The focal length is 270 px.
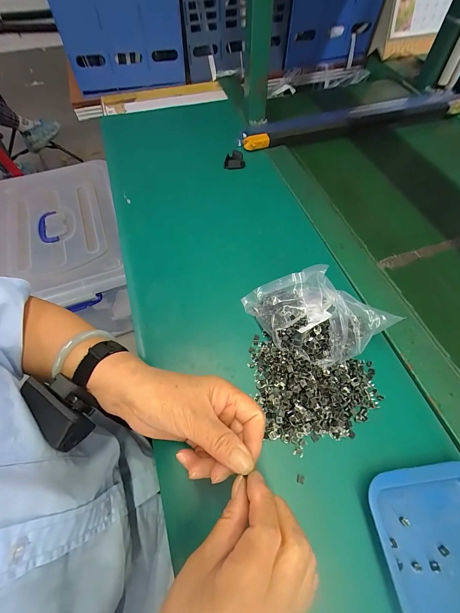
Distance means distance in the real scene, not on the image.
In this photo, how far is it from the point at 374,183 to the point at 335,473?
775 mm

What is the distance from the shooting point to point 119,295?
1.022 m

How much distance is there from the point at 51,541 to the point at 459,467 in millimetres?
349

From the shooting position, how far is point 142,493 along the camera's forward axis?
344 mm

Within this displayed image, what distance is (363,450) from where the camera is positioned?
0.284 meters

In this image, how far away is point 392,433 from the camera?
29.4 centimetres

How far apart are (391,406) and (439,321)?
0.502 feet

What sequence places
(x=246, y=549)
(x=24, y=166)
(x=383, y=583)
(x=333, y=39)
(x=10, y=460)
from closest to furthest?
(x=246, y=549), (x=10, y=460), (x=383, y=583), (x=333, y=39), (x=24, y=166)

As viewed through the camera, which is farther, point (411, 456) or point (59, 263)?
point (59, 263)

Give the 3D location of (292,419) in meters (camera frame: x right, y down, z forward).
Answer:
(0.065, 0.117, 0.284)

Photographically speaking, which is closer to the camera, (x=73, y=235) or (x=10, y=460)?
(x=10, y=460)

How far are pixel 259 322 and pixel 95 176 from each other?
3.686 ft

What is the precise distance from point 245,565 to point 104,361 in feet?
0.590

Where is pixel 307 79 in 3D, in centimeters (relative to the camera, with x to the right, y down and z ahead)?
(22.3, -64.8, 78.1)

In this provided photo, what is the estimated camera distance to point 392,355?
13.27 inches

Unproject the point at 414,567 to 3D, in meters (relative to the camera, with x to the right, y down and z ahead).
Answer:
(0.160, 0.226, 0.237)

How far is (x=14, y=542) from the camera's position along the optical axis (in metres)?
0.167

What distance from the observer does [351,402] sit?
0.979 ft

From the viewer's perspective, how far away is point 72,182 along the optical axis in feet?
3.590

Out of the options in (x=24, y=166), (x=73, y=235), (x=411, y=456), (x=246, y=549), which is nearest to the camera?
(x=246, y=549)

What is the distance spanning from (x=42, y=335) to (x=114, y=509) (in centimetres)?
18.5

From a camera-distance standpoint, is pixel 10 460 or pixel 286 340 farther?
pixel 286 340

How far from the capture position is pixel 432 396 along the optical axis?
1.008 ft
